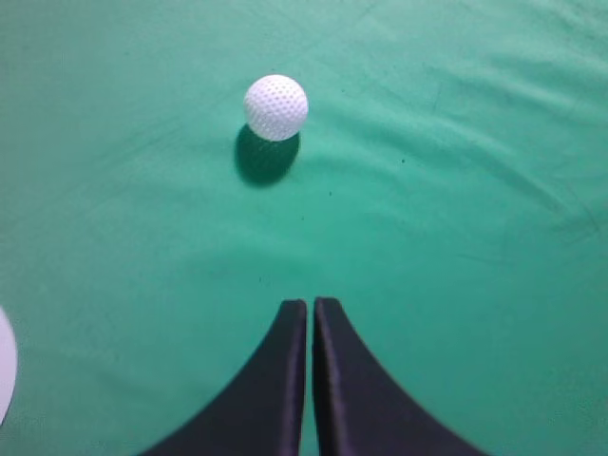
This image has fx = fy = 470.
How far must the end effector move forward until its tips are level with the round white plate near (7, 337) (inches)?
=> Still 4.8 in.
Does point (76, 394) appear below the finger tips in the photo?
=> Yes.
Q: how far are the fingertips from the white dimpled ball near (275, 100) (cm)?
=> Close to 18.1 cm.
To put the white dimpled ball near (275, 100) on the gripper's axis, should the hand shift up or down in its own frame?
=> Go up.
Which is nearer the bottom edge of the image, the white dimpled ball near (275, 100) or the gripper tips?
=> The gripper tips are nearer the bottom of the image than the white dimpled ball near (275, 100).
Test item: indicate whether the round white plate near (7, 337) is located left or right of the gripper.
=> Easy: left.
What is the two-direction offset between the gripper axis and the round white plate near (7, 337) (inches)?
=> You'd move 6.7 in left and 3.5 in down.
